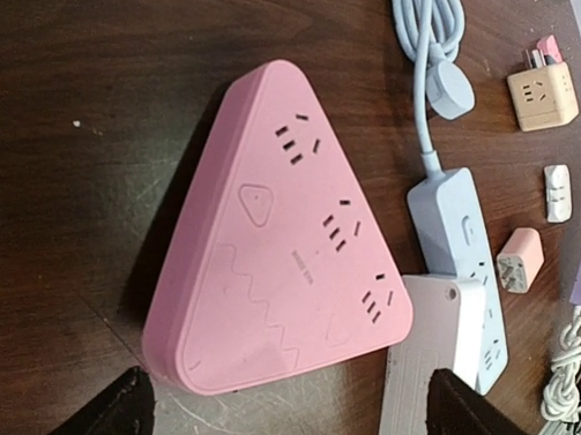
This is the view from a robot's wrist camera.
If a flashlight at the white adapter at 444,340 were aimed straight at the pink socket block at 280,284, which way across the photo would its beam point, right or left?
Answer: Left.
Would a gripper moving from the white adapter to the plug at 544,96 need to go leftward in the frame?
Answer: No.
Suppose the plug is centered in the frame; which way should the camera turn to center the pink socket block at 280,284 instead, right or left?
Answer: Left.
A rope from the camera is just long enough to reach the pink socket block at 280,284. Would it reach the plug too?
Answer: No.
Which of the plug or the white adapter leaves more empty space between itself and the top of the image?
Answer: The white adapter.
